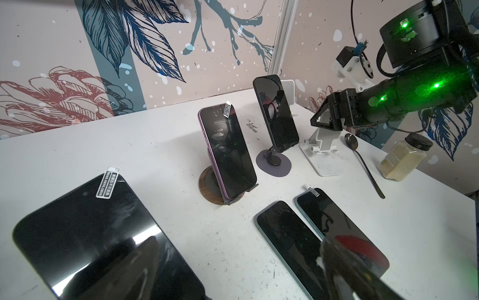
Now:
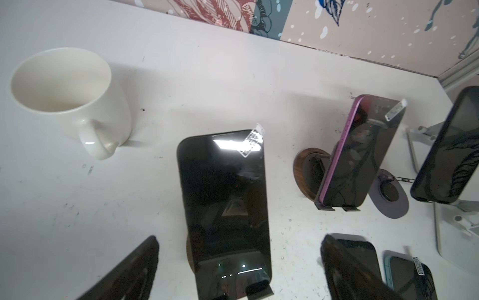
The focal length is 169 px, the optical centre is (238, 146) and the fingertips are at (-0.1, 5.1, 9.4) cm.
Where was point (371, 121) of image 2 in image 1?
[216, 122]
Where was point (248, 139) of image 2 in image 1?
[104, 181]
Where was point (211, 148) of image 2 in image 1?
[61, 211]
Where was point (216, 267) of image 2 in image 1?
out of view
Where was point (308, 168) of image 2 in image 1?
[212, 183]
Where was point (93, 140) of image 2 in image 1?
out of view
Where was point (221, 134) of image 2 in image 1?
[68, 194]
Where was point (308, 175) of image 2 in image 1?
[214, 187]
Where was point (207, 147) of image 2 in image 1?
[54, 212]
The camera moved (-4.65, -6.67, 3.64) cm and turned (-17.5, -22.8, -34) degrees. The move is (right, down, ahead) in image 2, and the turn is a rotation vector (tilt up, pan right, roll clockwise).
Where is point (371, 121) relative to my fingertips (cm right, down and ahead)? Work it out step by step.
In image 1: (216, 122)
Lens distortion: small
With the camera's turn undone = (216, 122) rotated by (17.5, 22.8, 34) degrees = (319, 77)
Parallax in x = 319 − 371 = -52 px
Pixels from centre = 319 − 238 = 81 px
Depth = (focal length × move right − pixels from centre × move ahead) / parallax = (169 × (-4.65) − 81 × 3.64) / (-52) = (-785.85 − 294.84) / (-52) = -1080.69 / (-52) = 20.8 cm
Right of the camera ≈ 16.4 cm
Down from the camera ≈ -2.9 cm
Offset = (right, down, depth) − fingertips = (16.4, -2.9, 20.8) − (-0.1, 5.1, 9.4) = (16.5, -8.0, 11.4) cm
Between the fingers? no
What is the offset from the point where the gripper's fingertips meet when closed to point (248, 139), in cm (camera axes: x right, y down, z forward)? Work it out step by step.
In image 1: (104, 181)
Lens distortion: small
With the camera's turn undone = (104, 181) rotated by (17.5, 22.8, 34) degrees = (202, 78)
Parallax in y = 78 − 139 = -61 px
Pixels from centre = 78 − 146 = -68 px
Depth = (focal length × move down − pixels from centre × move ahead) / parallax = (169 × (-6.67) − (-68) × 3.64) / (-61) = (-1127.23 − (-247.52)) / (-61) = -879.71 / (-61) = 14.4 cm
Right of the camera = (x − centre x) × depth / focal length = (248 − 238) × 14.4 / 169 = 0.9 cm
Down from the camera = (y − centre y) × depth / focal length = (139 − 146) × 14.4 / 169 = -0.6 cm
Offset = (right, down, depth) − fingertips = (0.9, -0.6, 14.4) − (-0.1, 5.1, 9.4) = (1.0, -5.7, 5.0) cm
Between the fingers? no
